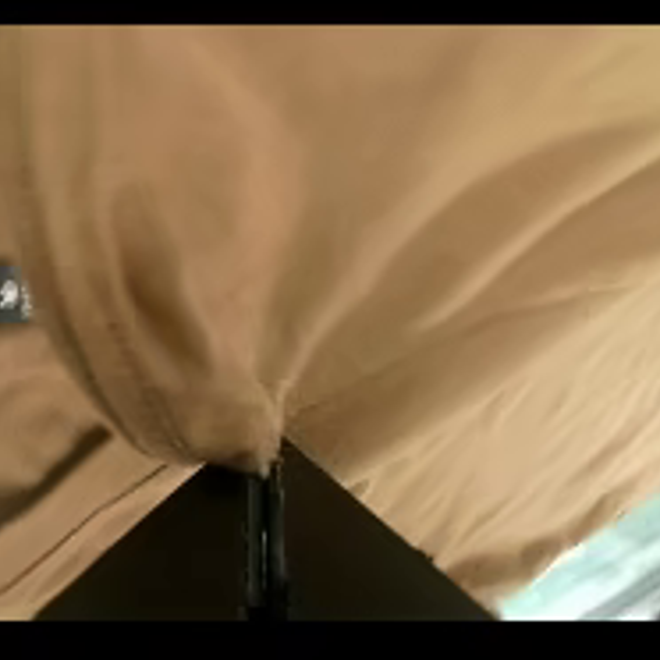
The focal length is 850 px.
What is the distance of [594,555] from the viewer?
0.541 m

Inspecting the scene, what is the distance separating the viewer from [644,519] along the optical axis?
56.3cm

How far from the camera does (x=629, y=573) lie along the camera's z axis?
60.4cm

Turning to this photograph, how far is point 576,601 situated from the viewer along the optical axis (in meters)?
0.562

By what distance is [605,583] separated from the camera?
581 millimetres

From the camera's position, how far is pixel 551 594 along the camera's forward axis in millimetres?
531

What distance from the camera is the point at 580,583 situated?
0.552 metres

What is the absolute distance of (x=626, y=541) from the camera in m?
0.563
